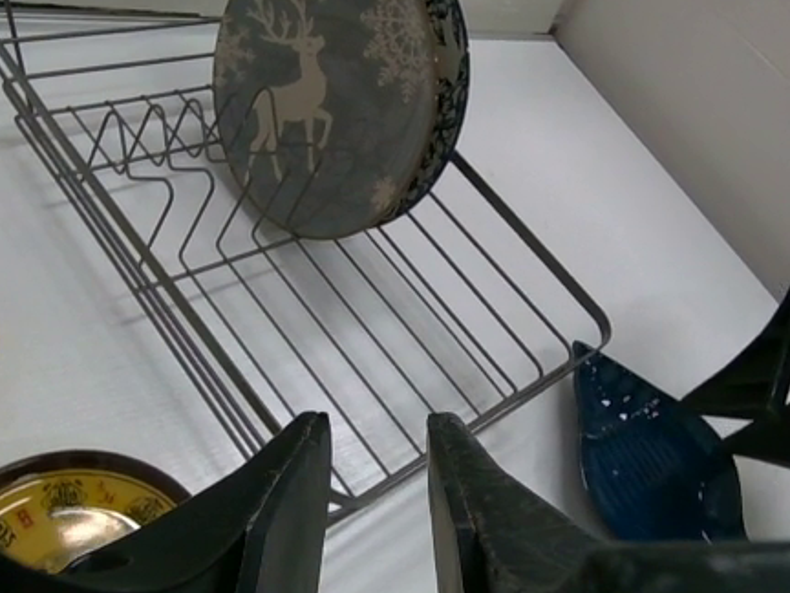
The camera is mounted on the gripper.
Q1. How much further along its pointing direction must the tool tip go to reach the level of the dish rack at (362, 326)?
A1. 272mm

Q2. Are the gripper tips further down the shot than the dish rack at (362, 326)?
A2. Yes

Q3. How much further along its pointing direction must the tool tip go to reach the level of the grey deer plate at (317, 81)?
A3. 379mm

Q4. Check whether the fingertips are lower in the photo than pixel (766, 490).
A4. No

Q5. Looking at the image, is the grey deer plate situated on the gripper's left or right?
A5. Left

